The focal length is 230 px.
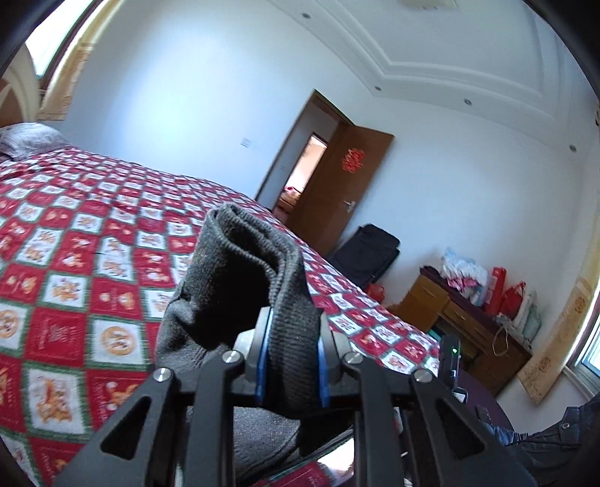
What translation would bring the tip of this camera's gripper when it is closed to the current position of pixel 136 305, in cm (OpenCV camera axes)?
(-25.6, 4.7, 17.7)

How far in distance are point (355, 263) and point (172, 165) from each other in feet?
7.210

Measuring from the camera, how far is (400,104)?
2400mm

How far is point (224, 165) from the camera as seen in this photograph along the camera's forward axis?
7.560 ft

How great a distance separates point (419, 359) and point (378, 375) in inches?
23.14

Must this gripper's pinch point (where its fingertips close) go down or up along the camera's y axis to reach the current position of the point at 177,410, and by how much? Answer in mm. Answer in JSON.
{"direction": "down", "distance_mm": 17}

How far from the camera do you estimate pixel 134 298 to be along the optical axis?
1.036ft

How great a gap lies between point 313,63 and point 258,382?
3.133m

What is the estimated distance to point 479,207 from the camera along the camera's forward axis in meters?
1.711

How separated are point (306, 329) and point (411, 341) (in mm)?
642

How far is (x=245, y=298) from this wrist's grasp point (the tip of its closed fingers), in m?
0.030

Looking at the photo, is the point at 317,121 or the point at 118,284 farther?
the point at 317,121

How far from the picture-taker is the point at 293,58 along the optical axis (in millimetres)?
1926

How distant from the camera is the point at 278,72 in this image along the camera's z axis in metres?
1.967

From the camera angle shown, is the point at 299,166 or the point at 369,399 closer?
the point at 369,399

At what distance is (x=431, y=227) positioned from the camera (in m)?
2.081

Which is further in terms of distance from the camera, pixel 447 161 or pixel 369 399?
pixel 447 161

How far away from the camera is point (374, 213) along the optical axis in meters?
2.590

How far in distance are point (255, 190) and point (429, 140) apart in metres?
2.239

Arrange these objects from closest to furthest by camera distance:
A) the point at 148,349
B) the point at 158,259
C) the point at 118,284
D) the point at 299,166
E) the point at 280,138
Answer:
the point at 148,349
the point at 118,284
the point at 158,259
the point at 280,138
the point at 299,166

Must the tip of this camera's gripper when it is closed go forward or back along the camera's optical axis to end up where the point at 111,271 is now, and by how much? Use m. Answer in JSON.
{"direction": "forward", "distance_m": 0.197}

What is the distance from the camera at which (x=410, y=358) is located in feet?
1.650

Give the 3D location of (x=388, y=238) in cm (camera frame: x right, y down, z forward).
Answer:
(106.7, -19.0, 239.9)

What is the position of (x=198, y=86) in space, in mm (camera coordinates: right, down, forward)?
(-921, -1655, 1651)

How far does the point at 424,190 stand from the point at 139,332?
104.96 inches

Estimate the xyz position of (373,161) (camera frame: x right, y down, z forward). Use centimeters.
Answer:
(100.0, -116.3, 255.1)

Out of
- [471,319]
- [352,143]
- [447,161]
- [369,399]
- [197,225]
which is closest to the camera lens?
[369,399]
